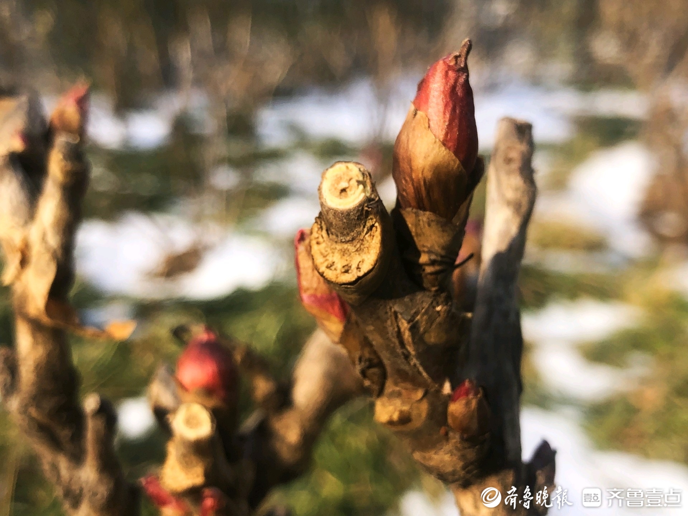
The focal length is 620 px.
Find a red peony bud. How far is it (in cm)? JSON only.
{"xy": [439, 142], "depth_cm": 8.4}
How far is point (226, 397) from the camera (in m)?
0.124
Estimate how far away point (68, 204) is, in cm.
11.5
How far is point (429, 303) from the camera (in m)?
0.089
